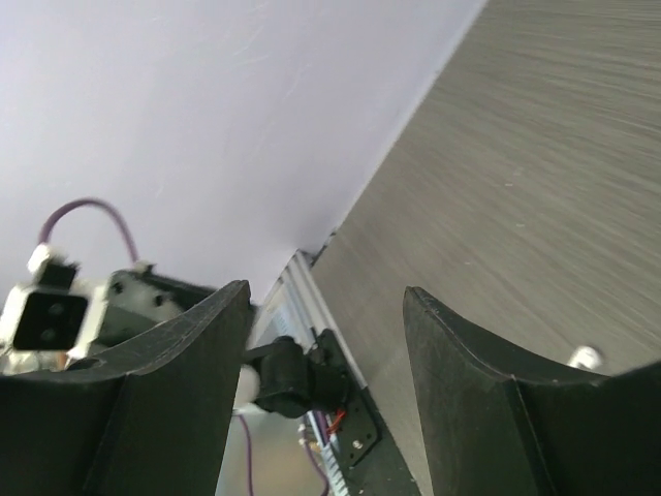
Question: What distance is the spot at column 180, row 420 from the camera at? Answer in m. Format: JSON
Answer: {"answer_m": 0.084}

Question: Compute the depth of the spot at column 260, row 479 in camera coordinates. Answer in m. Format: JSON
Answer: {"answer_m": 0.679}

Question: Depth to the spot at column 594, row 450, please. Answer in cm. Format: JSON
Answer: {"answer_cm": 4.8}

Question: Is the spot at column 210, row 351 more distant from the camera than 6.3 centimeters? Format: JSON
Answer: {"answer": true}

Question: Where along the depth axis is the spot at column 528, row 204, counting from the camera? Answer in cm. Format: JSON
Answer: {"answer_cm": 43.8}

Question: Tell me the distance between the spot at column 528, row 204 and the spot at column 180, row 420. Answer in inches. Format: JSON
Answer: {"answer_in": 17.3}

